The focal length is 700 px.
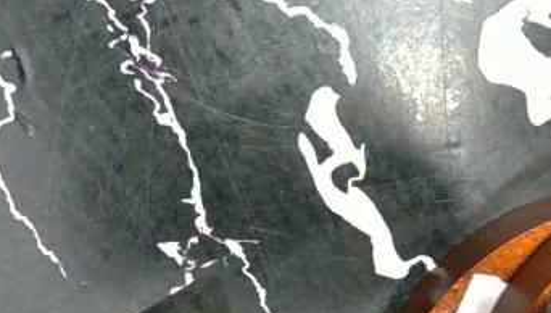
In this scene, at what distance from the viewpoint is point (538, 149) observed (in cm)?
16.4

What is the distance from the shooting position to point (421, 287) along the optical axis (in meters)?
0.17

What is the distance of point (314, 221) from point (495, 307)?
1.90 inches

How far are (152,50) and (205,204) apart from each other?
3.5 cm

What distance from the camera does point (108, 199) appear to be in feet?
0.51

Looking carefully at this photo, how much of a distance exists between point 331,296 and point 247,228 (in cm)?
2.8

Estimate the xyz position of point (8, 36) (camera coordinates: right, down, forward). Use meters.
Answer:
(-0.049, -0.022, 0.143)

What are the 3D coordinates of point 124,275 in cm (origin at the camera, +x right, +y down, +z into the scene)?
(-3.3, 2.7, 16.2)

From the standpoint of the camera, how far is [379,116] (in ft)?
0.51

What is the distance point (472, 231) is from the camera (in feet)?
0.56

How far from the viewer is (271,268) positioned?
0.17 metres

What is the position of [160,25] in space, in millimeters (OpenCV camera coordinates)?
(-22, -26, 145)

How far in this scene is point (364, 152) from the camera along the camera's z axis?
0.16m

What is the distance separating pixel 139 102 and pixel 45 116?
1.8 centimetres

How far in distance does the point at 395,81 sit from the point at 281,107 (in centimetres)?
2.6

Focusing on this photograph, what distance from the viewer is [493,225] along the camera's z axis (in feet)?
0.55

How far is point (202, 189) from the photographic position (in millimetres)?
157
